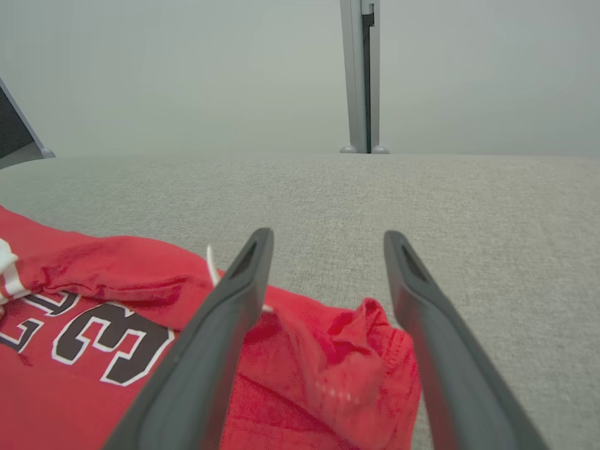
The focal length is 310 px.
point <242, 127> observed depth (cm) = 72.7
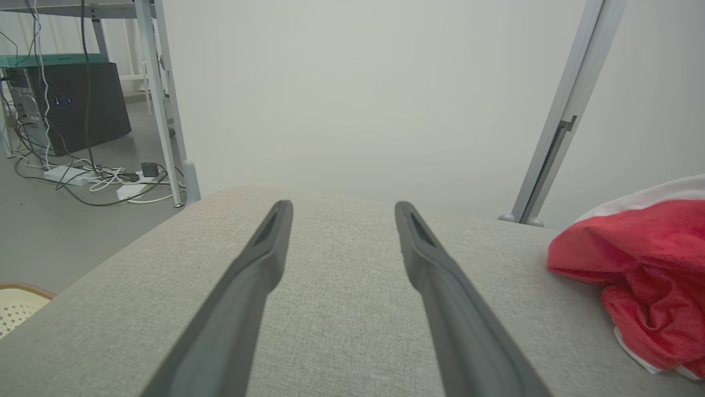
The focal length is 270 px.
point <646, 58> observed depth (cm) = 50.1
